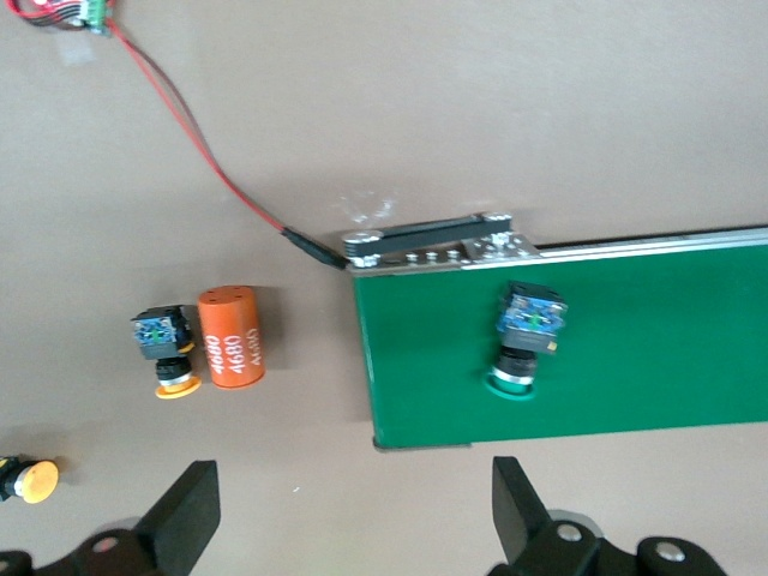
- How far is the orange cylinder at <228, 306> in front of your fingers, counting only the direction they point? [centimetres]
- 20.8 centimetres
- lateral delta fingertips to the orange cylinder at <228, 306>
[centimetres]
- 11.7 centimetres left
